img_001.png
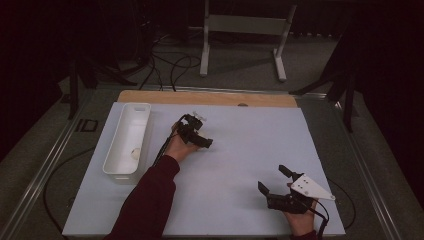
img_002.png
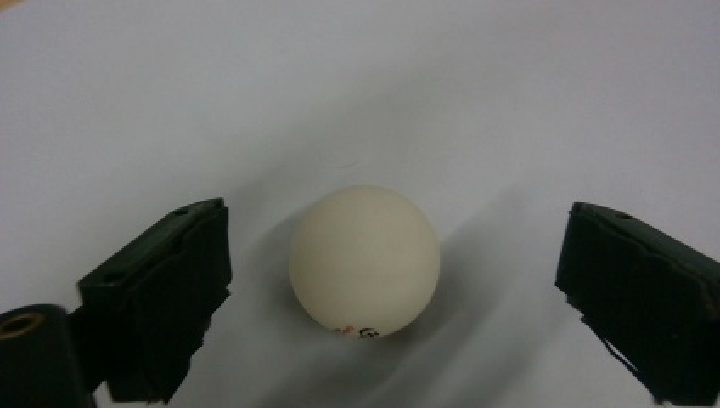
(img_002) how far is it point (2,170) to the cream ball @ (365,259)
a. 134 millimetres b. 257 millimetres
a.
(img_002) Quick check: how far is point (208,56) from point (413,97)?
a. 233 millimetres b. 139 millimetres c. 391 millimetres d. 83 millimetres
d.
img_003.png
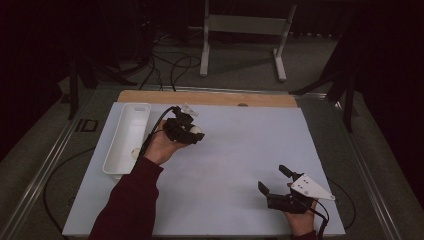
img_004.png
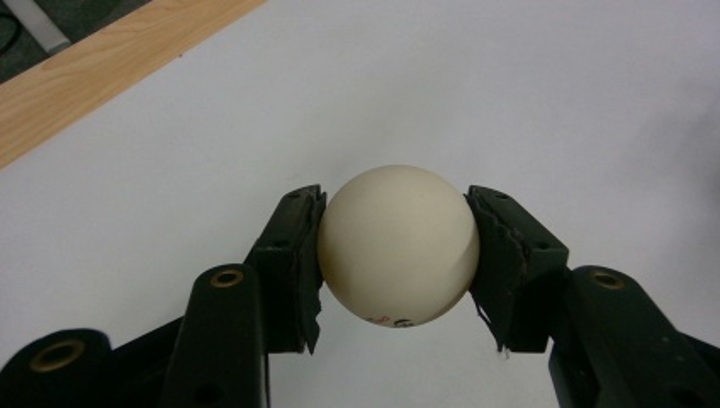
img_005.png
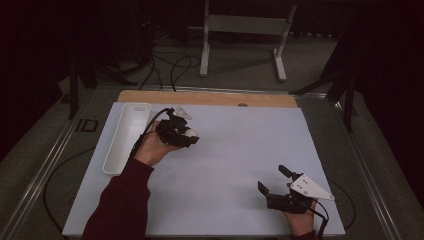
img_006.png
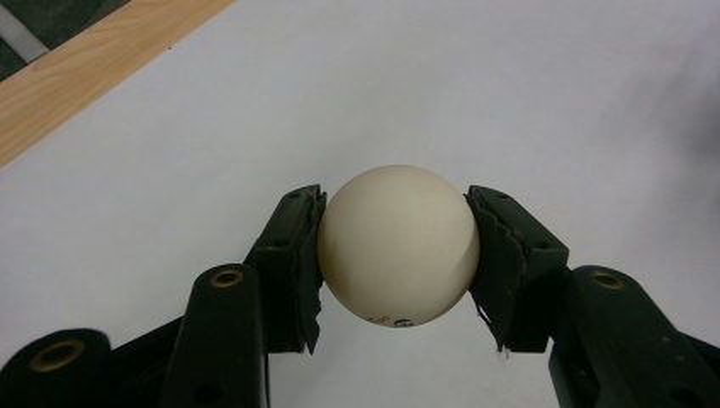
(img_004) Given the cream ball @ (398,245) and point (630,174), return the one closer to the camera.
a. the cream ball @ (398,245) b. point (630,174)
a.
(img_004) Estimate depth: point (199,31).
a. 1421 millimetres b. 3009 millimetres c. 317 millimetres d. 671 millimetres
c.
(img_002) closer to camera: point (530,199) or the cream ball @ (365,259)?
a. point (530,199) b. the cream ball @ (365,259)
b.
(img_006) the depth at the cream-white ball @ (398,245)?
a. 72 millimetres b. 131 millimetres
a.
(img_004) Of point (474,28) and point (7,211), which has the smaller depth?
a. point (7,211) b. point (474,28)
a.
